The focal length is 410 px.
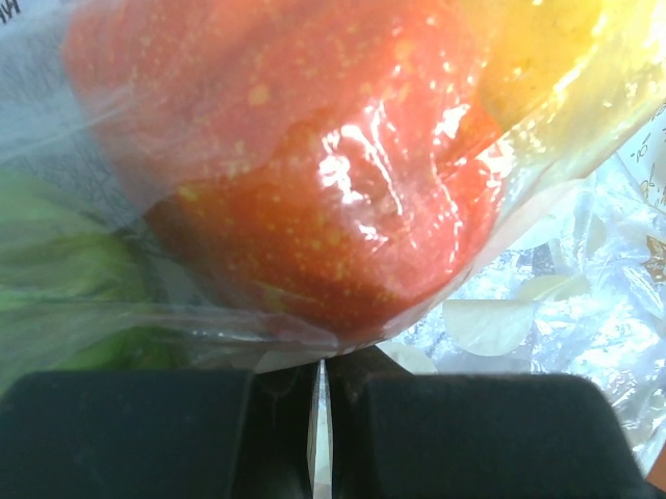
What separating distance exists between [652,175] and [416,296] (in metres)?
0.23

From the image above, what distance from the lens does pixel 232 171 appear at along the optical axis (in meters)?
0.08

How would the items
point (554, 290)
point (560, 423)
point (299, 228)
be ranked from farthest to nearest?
point (554, 290)
point (299, 228)
point (560, 423)

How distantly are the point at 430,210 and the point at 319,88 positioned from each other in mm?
32

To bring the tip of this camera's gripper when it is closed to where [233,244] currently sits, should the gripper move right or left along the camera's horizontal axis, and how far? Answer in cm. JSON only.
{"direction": "left", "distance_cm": 1.7}

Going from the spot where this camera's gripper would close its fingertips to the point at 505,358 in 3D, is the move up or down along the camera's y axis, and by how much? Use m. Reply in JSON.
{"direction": "down", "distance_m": 0.039}

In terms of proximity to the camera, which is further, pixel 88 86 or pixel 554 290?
pixel 554 290

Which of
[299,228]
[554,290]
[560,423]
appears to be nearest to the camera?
[560,423]

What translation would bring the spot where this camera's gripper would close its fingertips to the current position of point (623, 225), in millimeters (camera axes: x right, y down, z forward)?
(170, -34, 77)

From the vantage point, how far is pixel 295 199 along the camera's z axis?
0.08 meters

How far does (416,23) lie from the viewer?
0.07 m

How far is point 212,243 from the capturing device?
84 millimetres

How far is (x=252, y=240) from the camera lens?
8.0 centimetres

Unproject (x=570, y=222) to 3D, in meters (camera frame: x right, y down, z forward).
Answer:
(0.128, -0.016, 0.211)

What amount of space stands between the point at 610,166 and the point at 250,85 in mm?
211

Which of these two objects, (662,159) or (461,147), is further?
(662,159)

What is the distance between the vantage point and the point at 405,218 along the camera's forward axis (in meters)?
0.08

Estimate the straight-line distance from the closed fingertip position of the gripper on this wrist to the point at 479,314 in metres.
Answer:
0.10

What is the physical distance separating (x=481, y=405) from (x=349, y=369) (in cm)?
5.0

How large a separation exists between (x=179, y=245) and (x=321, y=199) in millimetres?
36

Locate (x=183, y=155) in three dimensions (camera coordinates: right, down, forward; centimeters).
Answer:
(-2.8, -1.9, 8.0)

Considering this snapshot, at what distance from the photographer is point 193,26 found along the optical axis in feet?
0.25

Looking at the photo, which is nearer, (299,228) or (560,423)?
(560,423)

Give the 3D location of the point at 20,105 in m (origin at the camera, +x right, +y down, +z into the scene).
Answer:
(-0.068, -0.033, 0.089)

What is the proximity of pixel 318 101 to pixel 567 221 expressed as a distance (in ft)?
0.61

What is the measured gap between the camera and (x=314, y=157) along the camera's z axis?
7.4 centimetres

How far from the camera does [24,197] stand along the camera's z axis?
0.10m
